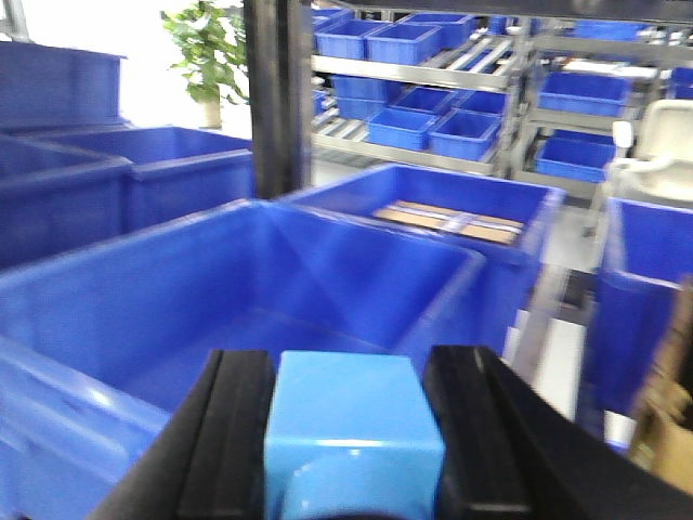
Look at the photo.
Question: I need to know which of the blue tub at <164, 294> and the light blue block at <352, 434> is farther from the camera. Tell me briefly.
Answer: That's the blue tub.

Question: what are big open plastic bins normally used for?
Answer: storing and carrying things

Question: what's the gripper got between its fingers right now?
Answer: a light blue block

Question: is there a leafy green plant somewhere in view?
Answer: yes, there is

Question: How distant is the surface at <33, 108> from the light blue block at <352, 434>? Tell me briefly.
Answer: I'd say 125.5cm.

Question: In this image, which is closer: the surface at <57, 442> or the surface at <322, 300>? Tell me briefly.
Answer: The surface at <57, 442> is nearer the lens.

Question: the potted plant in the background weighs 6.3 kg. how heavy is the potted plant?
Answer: 6.3 kg

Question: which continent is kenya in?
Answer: kenya is in africa.

